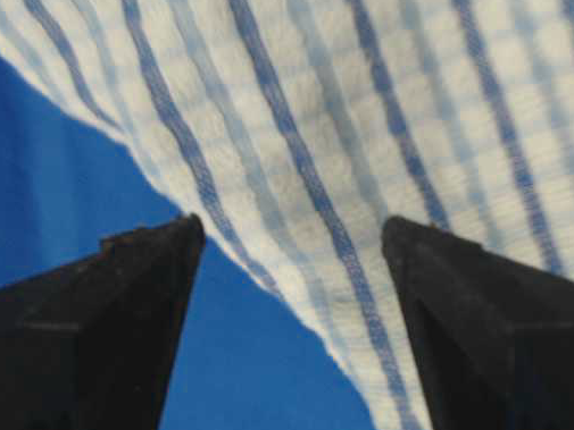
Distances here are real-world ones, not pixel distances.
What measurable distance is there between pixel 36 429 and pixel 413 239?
75mm

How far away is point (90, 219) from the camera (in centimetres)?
22.1

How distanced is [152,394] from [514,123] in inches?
5.27

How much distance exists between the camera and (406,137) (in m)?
0.215

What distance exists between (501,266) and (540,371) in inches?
1.44

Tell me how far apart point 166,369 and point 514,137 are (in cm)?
12.6

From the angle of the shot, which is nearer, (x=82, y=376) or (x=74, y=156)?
(x=82, y=376)

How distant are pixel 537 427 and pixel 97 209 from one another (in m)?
0.166

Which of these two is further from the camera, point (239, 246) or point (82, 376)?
point (239, 246)

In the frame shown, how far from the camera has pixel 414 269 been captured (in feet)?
0.430

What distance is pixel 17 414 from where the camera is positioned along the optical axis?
0.077 meters

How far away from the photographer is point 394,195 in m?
0.215

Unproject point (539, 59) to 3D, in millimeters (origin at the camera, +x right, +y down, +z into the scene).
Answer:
(71, -44, 207)

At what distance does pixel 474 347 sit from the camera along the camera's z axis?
0.328 feet

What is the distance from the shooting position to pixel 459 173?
21.3cm

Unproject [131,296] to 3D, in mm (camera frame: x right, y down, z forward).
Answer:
(-23, 12, 108)

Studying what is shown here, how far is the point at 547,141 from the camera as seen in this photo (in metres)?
0.207

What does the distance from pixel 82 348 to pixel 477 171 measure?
0.486 feet

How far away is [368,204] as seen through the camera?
0.704 feet

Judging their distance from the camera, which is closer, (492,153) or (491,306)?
(491,306)

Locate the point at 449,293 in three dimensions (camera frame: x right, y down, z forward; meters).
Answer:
(0.024, 0.012, 0.110)
